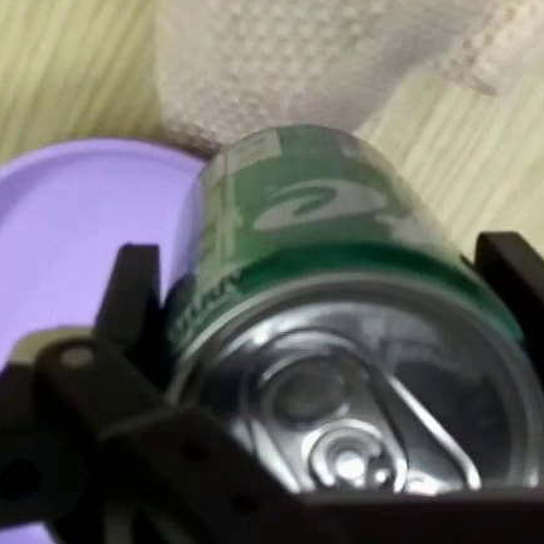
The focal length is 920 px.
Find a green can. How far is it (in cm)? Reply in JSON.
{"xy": [343, 336], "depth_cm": 12.8}
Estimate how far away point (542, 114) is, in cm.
28.6
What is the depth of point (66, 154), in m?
0.275
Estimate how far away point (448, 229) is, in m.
0.301
